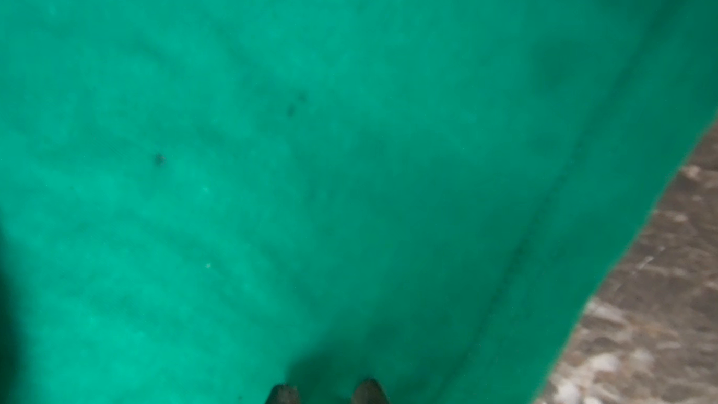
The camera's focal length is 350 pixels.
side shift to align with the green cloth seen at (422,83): right 20 mm
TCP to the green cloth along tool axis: 16 mm
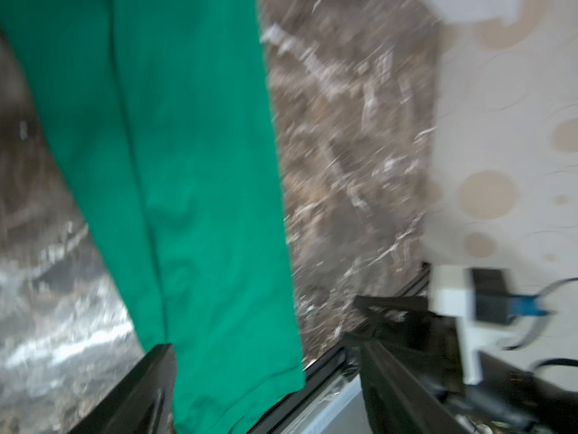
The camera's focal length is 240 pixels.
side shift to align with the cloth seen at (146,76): left 83 mm
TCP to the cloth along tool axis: 131 mm
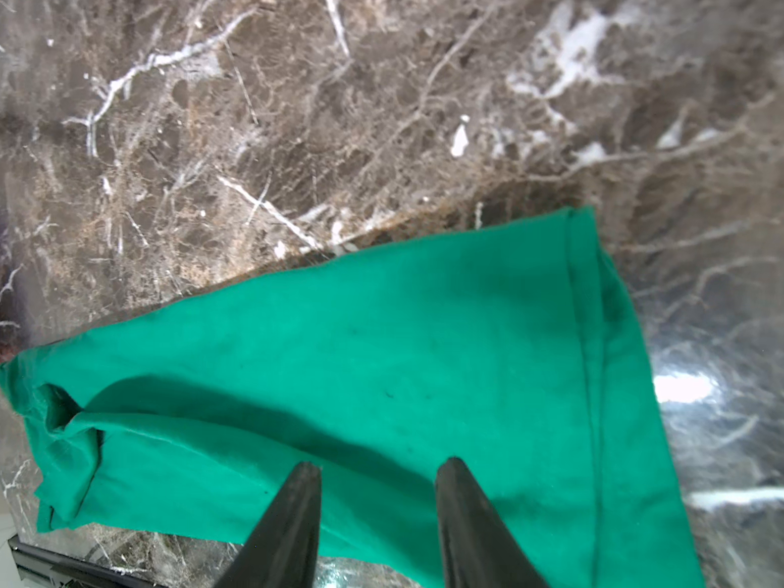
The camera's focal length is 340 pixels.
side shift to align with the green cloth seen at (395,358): right 7 mm
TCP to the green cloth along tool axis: 68 mm
